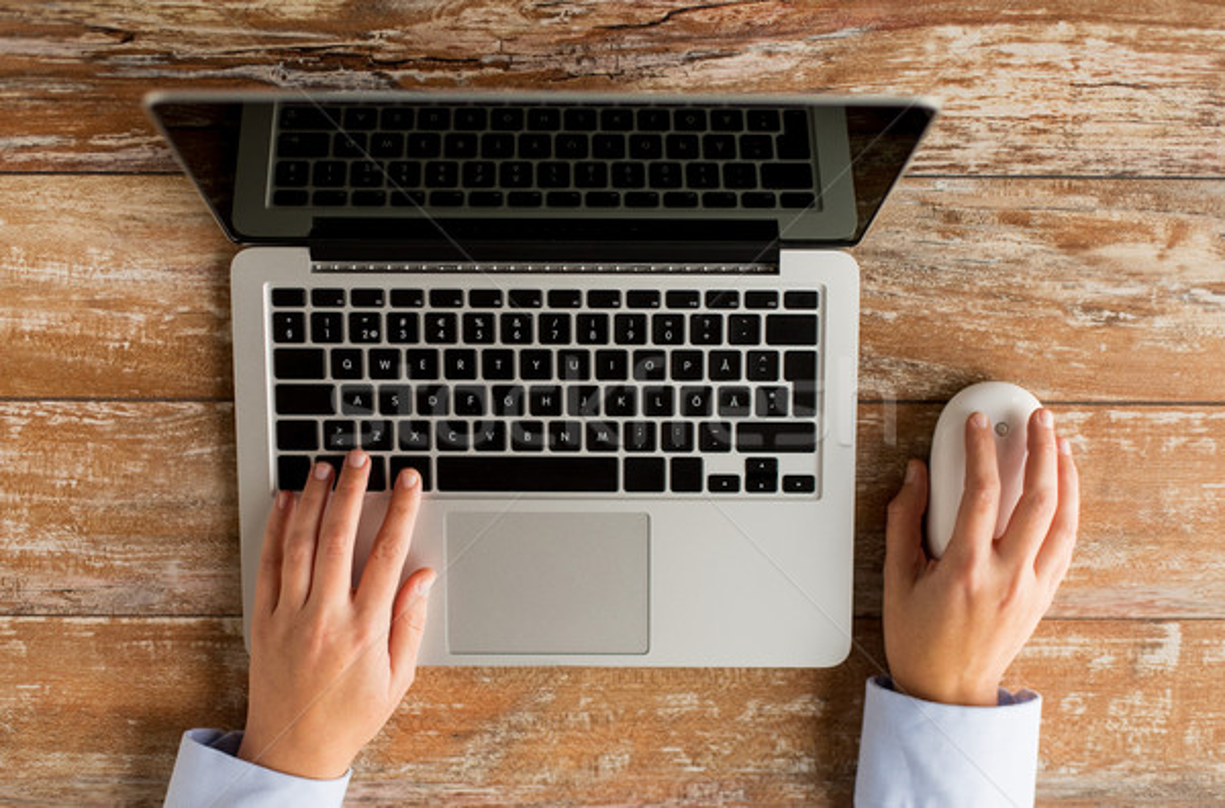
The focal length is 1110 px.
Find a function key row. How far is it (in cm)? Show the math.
Location: (542, 296)
Edge pixels: (272, 296), (815, 300)
Size in pixels = sqrt((815 - 272)^2 + (300 - 296)^2) = 543 px
True size ≈ 26.3 cm
Depth = focal length * true size / size in pixels = 1110 * 26.3 / 543 = 53.8 cm
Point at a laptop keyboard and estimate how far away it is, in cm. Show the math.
Location: (550, 386)
Edge pixels: (272, 374), (815, 398)
Size in pixels = sqrt((815 - 272)^2 + (398 - 374)^2) = 544 px
True size ≈ 26.5 cm
Depth = focal length * true size / size in pixels = 1110 * 26.5 / 544 = 54.1 cm
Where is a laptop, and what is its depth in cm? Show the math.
Location: (562, 349)
Edge pixels: (152, 111), (850, 490)
Size in pixels = sqrt((850 - 152)^2 + (490 - 111)^2) = 794 px
True size ≈ 38.7 cm
Depth = focal length * true size / size in pixels = 1110 * 38.7 / 794 = 54.1 cm
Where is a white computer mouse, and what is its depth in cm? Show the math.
Location: (952, 453)
Edge pixels: (932, 553), (1009, 384)
Size in pixels = sqrt((1009 - 932)^2 + (553 - 384)^2) = 186 px
True size ≈ 9.2 cm
Depth = focal length * true size / size in pixels = 1110 * 9.2 / 186 = 54.9 cm
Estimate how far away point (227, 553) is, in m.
0.57
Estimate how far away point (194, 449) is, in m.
0.56
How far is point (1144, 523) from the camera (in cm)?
56.7
